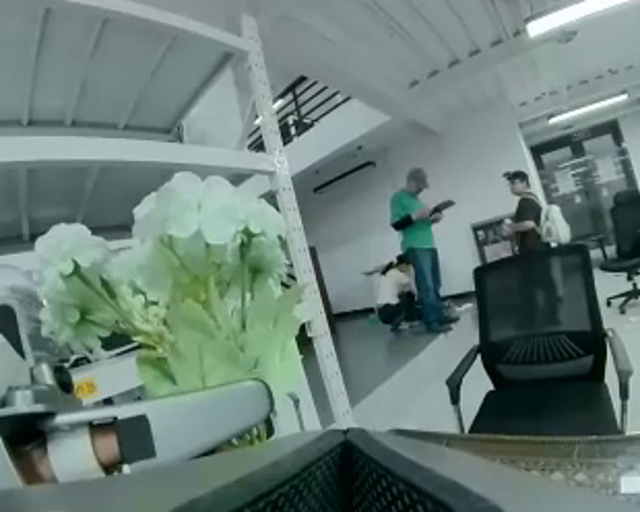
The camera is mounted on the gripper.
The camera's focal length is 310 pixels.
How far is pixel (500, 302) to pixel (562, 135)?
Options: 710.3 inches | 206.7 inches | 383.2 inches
206.7 inches
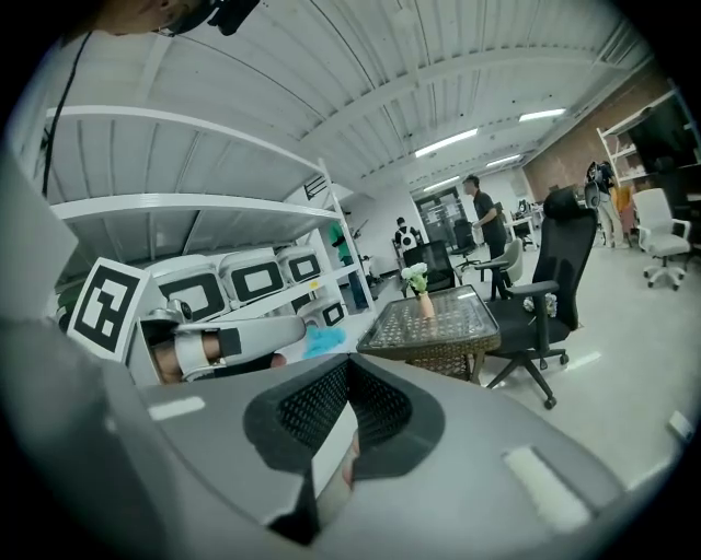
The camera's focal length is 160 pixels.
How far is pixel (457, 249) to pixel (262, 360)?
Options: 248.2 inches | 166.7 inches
166.7 inches
